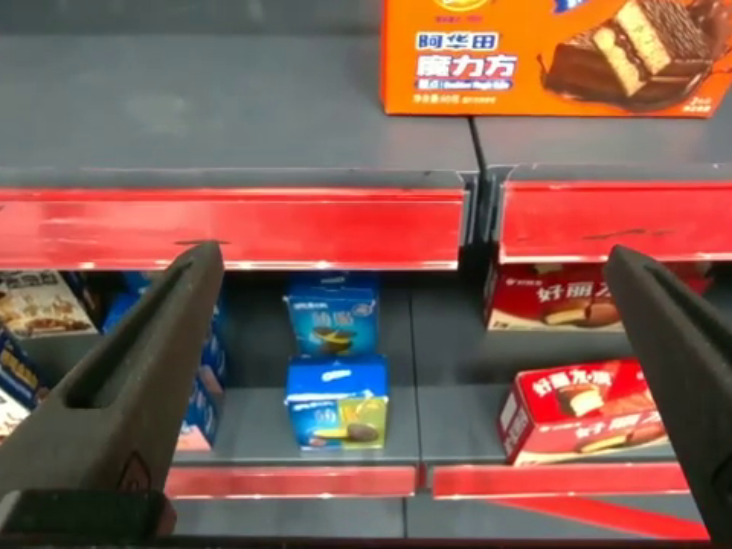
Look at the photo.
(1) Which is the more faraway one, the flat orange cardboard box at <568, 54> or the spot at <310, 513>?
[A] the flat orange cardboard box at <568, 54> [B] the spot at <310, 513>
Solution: B
